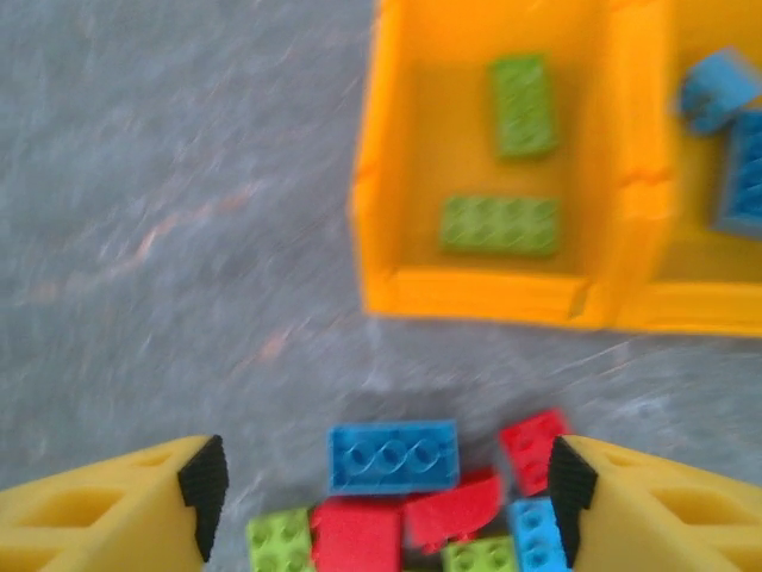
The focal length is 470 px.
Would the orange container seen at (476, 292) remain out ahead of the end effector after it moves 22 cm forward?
No.

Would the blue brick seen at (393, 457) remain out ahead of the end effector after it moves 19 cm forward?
No.

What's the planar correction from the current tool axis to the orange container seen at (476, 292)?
Move the gripper 0.044 m right and 0.031 m down.

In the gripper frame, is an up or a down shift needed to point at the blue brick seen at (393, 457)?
For pointing at the blue brick seen at (393, 457), the required vertical shift in the end effector's frame is down.

